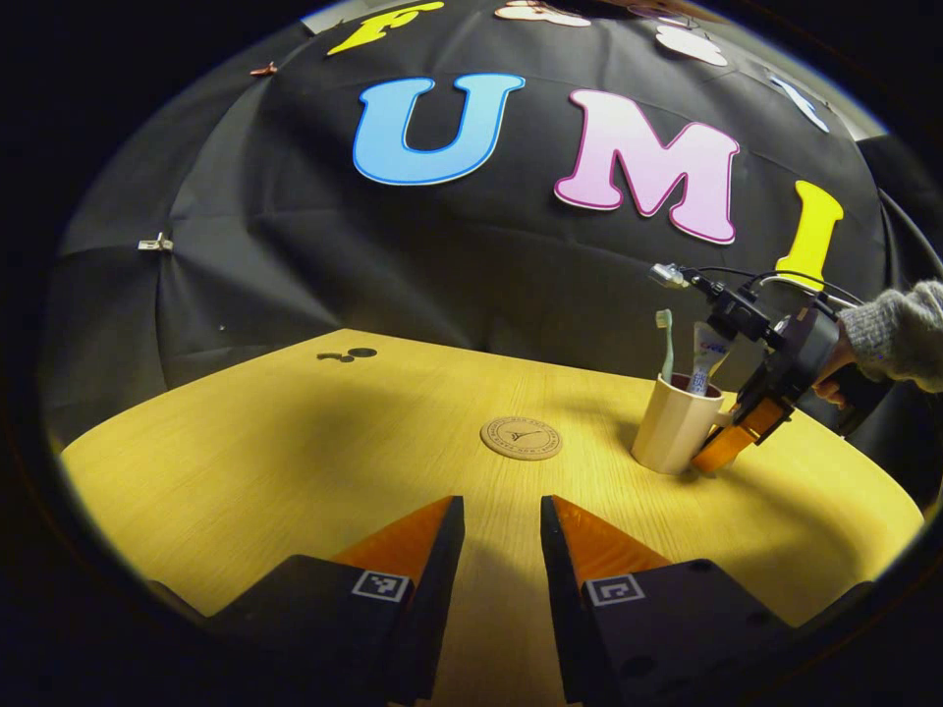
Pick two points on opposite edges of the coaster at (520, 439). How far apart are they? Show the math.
True size ≈ 9.2 cm
Opposite edges: (479, 433), (562, 443)
Apparent size = √((562 - 479)² + (443 - 433)²) = 84 px
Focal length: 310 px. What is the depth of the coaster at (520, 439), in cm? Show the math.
Distance = focal length · true size / apparent size = 310 · 9.2 / 84 = 34.0 cm
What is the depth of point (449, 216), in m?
0.498
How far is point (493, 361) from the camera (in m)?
0.591
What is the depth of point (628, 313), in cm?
55.4
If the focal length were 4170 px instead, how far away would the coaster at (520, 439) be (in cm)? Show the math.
Distance = focal length · true size / apparent size = 4170 · 9.2 / 84 = 456.7 cm
